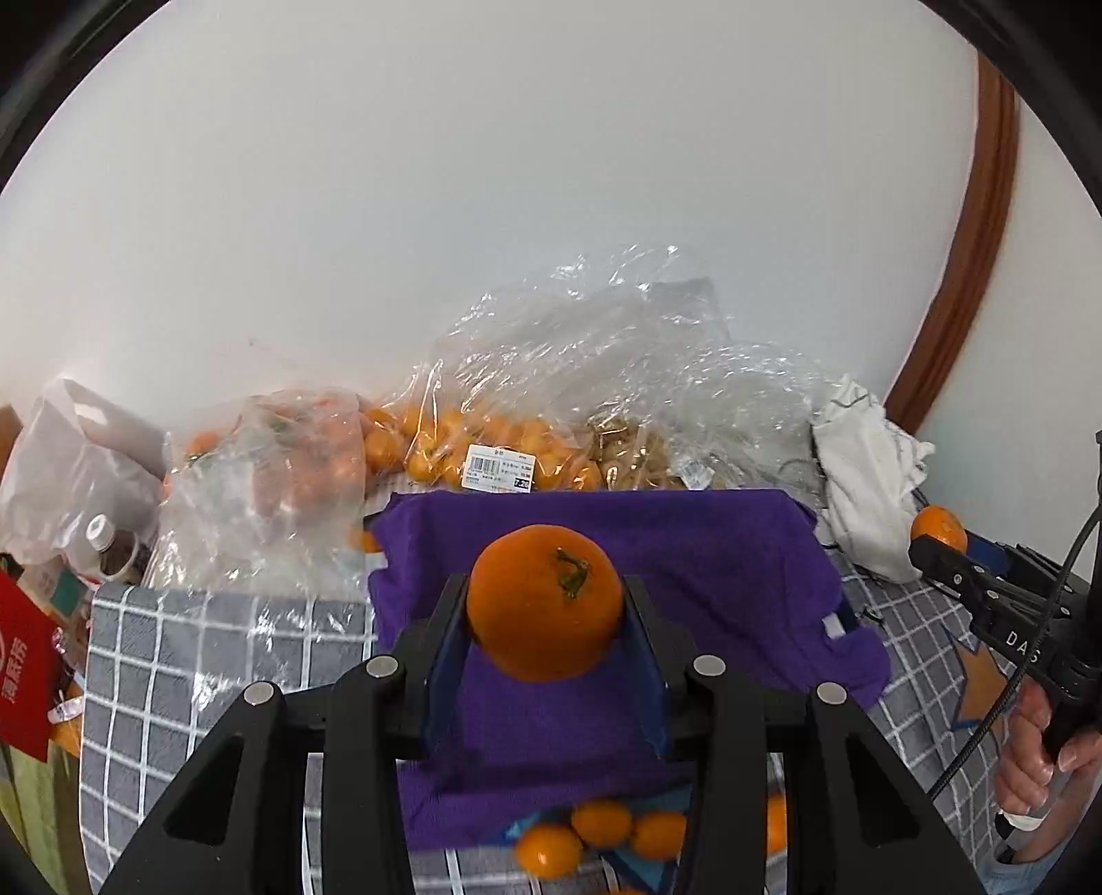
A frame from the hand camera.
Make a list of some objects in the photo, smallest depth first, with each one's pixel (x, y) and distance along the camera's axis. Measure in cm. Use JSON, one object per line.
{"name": "clear plastic bag", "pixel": [266, 498], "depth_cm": 25.1}
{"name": "purple cloth", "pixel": [746, 573], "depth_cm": 31.8}
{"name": "white cloth", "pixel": [872, 468], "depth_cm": 33.6}
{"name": "clear plastic bag", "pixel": [625, 370], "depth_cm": 38.0}

